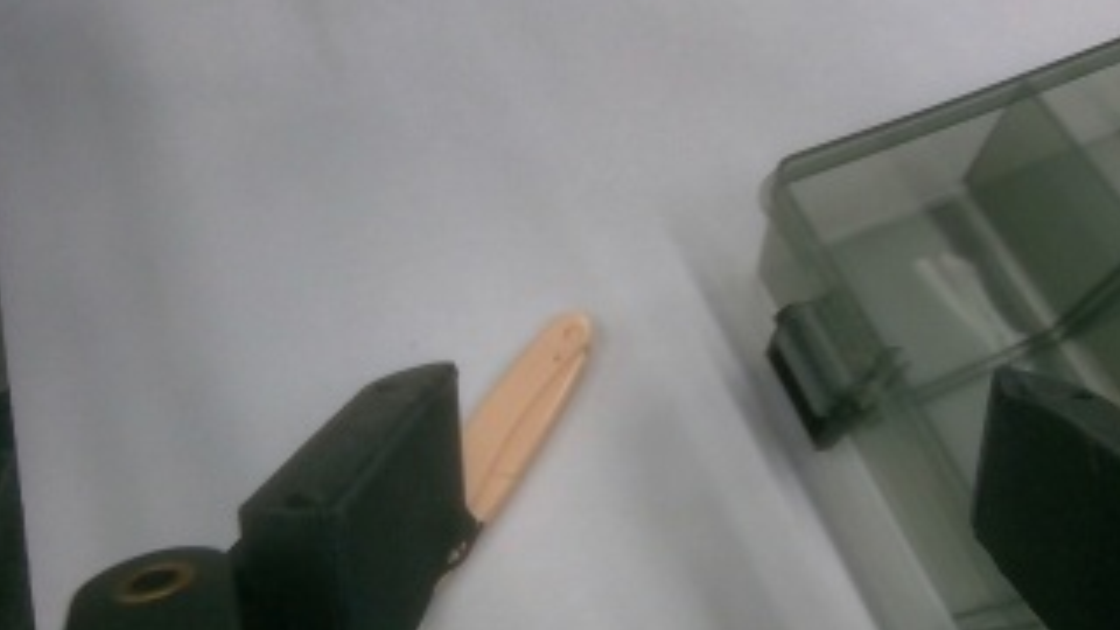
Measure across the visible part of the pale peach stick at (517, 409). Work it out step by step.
Real span ≈ 1.6 cm
Endpoints: (491, 393), (551, 430)
Span in the image = sqrt((551 - 491)^2 + (430 - 393)^2) = 70 px
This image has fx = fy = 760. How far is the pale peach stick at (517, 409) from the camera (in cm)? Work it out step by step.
Depth = focal length * real span / span in the image = 760 * 1.6 / 70 = 17.4 cm
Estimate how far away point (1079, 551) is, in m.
0.080
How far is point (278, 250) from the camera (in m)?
0.199
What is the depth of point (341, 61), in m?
0.223
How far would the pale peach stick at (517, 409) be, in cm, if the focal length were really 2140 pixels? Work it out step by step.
Depth = focal length * real span / span in the image = 2140 * 1.6 / 70 = 48.9 cm
